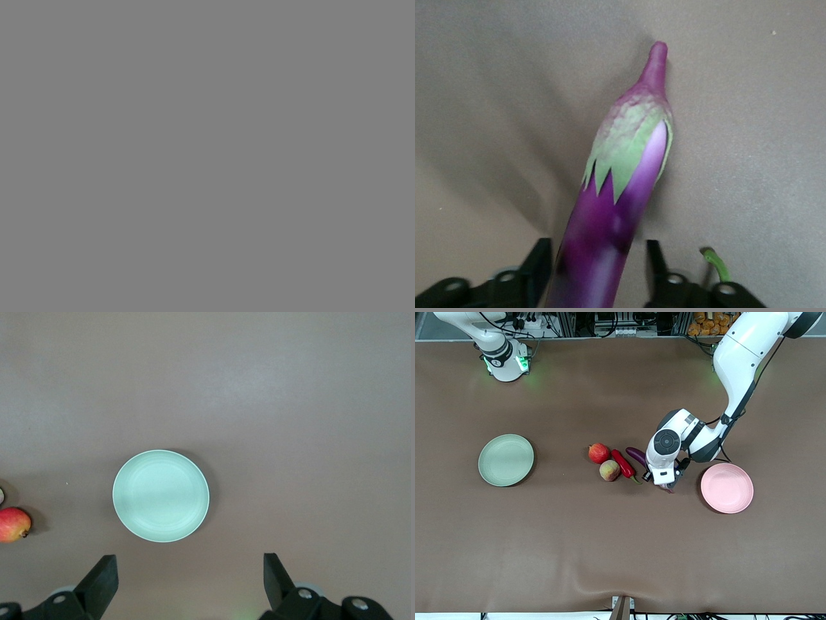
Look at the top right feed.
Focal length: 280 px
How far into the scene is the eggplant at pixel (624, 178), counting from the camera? Its depth is about 0.118 m.
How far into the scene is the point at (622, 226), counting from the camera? Its depth is about 0.119 m.
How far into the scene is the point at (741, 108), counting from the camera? Its depth is about 0.148 m.
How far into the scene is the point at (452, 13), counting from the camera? Its depth is about 0.152 m.
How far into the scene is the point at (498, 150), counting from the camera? Its depth is about 0.165 m.
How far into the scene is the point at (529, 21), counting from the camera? Its depth is about 0.149 m.
